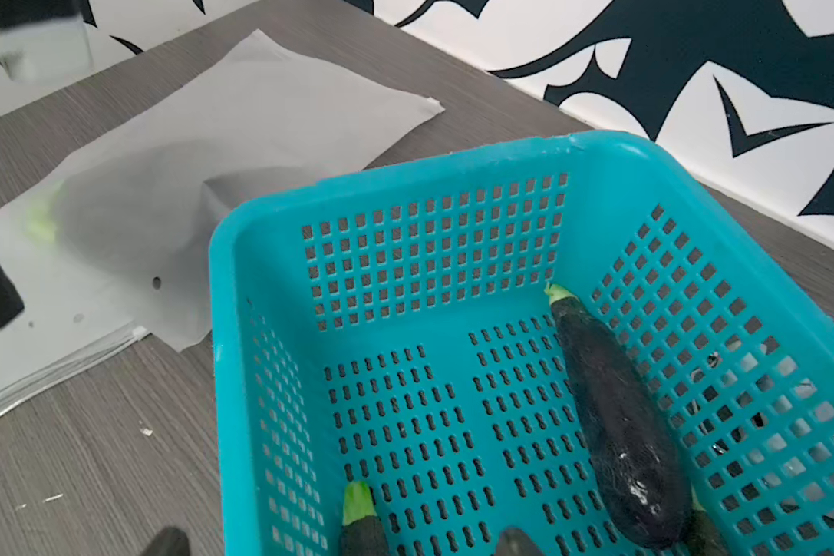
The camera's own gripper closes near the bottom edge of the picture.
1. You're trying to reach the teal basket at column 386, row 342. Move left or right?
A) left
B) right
B)
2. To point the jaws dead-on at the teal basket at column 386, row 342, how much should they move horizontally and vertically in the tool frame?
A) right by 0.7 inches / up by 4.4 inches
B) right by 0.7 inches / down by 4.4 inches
B)
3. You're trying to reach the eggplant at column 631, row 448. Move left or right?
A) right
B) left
A)
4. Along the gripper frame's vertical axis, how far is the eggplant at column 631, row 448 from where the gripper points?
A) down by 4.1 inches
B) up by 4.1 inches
A)
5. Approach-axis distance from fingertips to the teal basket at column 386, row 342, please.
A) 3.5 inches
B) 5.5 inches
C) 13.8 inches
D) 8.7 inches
D)
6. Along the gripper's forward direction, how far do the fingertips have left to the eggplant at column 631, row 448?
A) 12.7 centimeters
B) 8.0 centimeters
A)
